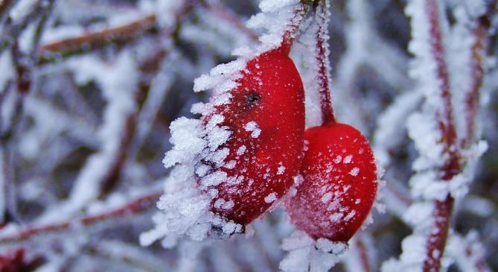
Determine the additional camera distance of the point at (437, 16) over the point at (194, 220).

Around 2.6 centimeters, I think.

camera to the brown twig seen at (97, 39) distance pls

The camera is 12.4 centimeters from the brown twig seen at (97, 39).

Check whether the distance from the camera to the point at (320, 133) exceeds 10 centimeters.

Nope.

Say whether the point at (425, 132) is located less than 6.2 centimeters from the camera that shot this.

Nope.

